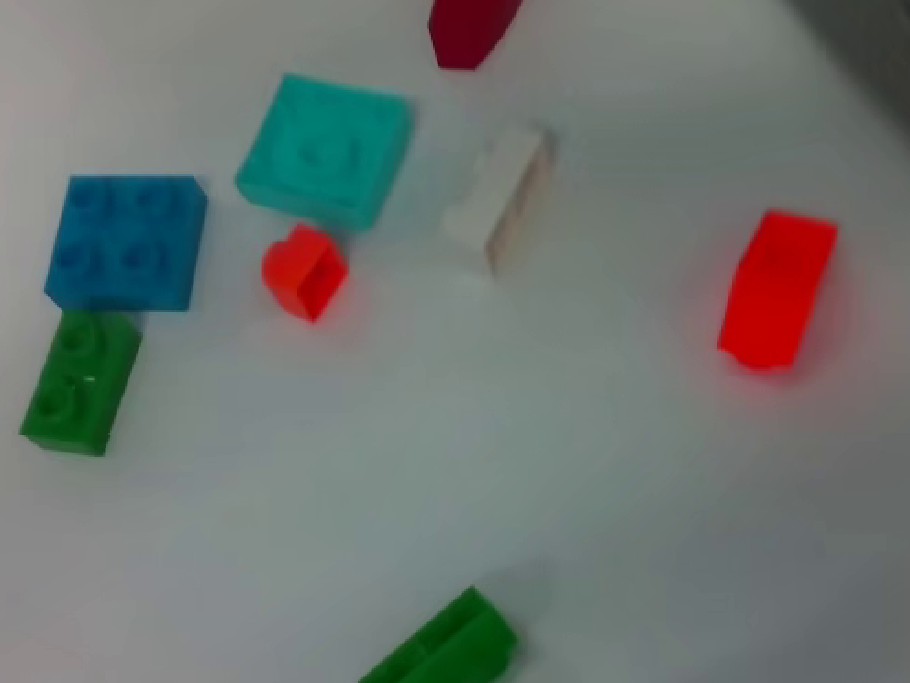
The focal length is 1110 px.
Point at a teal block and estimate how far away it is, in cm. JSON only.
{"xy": [325, 156], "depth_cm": 26.3}
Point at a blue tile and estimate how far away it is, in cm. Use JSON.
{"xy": [131, 230], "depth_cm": 26.5}
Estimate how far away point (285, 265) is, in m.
0.25
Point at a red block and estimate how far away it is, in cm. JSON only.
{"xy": [782, 267], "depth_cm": 22.7}
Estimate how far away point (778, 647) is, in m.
0.22
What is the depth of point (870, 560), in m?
0.22
